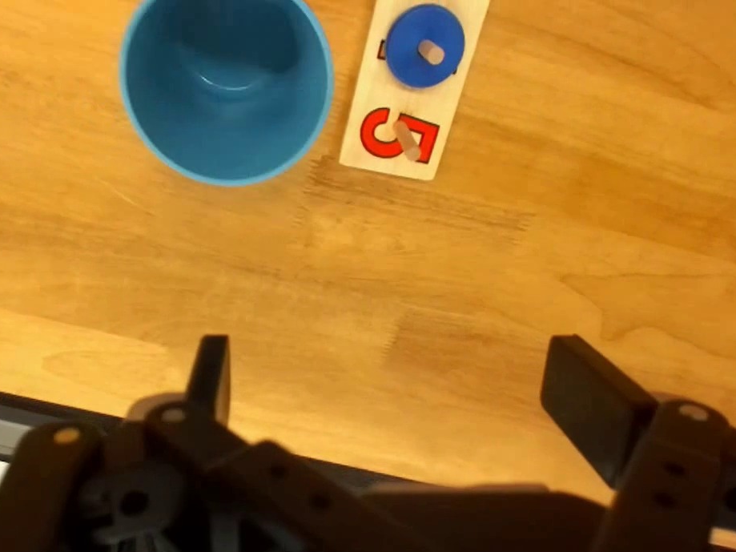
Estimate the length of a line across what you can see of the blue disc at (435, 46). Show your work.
Actual size ~ 3.8 cm
Opposite edges: (384, 46), (464, 46)
Size in the image = 464 - 384 = 80 px
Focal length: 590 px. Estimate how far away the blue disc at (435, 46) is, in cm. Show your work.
Depth = focal length * actual size / size in the image = 590 * 3.8 / 80 = 28.0 cm
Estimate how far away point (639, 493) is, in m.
0.086
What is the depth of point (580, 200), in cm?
34.1
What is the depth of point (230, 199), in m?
0.349
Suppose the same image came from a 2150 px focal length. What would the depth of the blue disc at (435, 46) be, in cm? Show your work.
Depth = focal length * actual size / size in the image = 2150 * 3.8 / 80 = 102.1 cm
